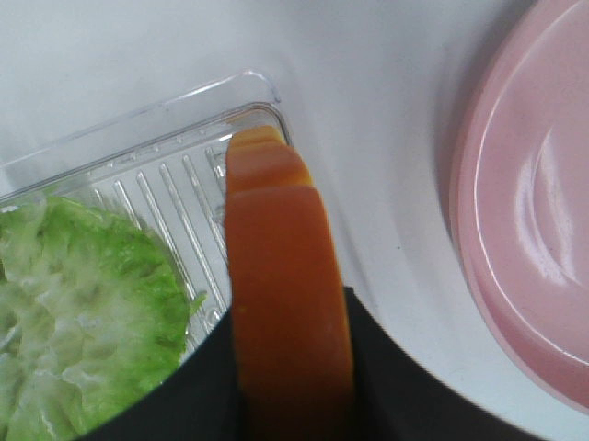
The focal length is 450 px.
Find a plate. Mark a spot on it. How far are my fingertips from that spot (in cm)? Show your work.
Where the fingertips would meet: pixel (292, 319), depth ~ 12.1 cm
Plate: pixel (520, 207), depth ~ 20.0 cm
Forward = object depth - fingertip depth = 20.0 - 12.1 = 7.9 cm
Right of the fingertips ~ 10.0 cm
Down from the fingertips ~ -2.9 cm
Distance = sqrt(forward**2 + right**2 + down**2) = sqrt(7.9**2 + 10.0**2 + (-2.9)**2) = 13.1 cm
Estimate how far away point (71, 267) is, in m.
0.197
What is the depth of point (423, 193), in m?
0.205
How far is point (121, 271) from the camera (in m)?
0.204
